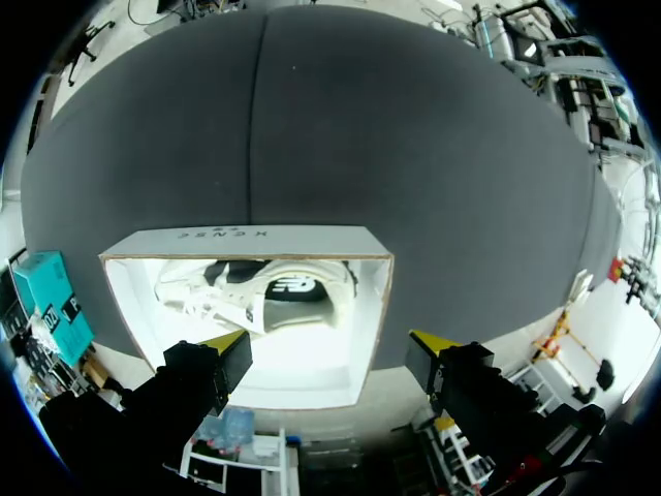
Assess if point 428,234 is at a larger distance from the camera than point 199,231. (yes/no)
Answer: yes
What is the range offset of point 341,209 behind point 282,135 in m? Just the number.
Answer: 0.046
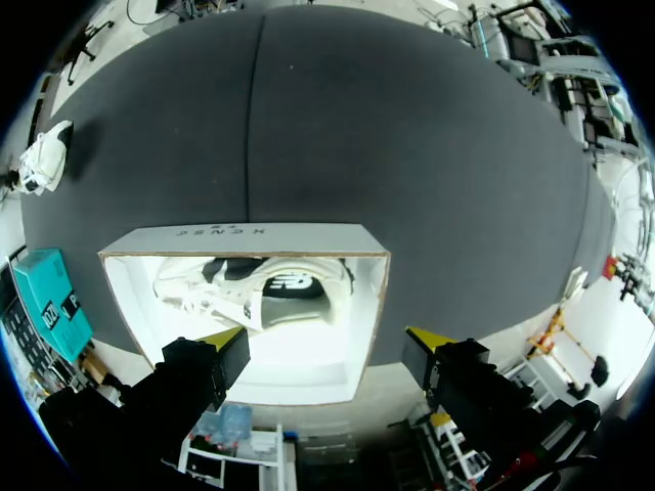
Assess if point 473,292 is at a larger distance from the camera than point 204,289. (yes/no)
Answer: yes
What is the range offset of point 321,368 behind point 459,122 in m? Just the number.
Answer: 0.139
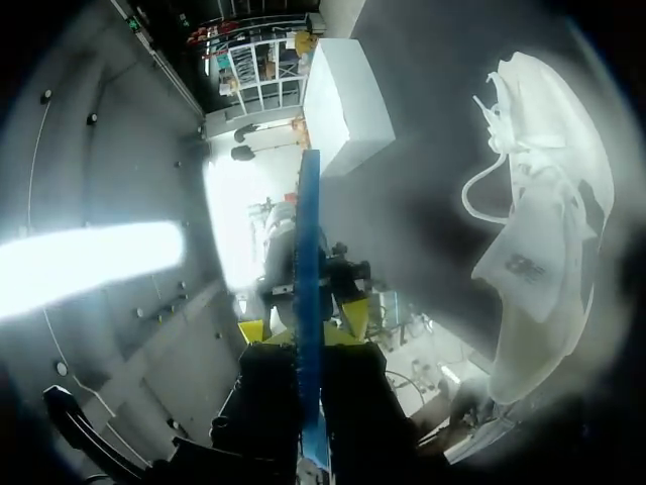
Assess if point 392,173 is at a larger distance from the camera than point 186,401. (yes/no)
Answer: no
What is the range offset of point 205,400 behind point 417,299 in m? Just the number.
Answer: 2.280
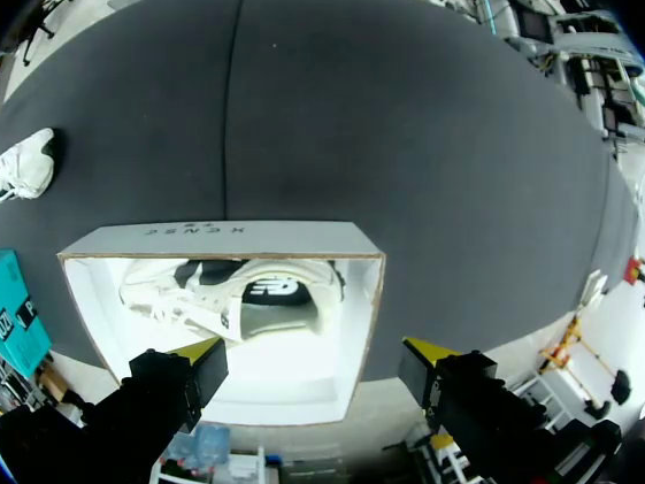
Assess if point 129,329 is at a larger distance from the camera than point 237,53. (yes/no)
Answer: yes
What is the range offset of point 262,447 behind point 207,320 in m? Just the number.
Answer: 1.610
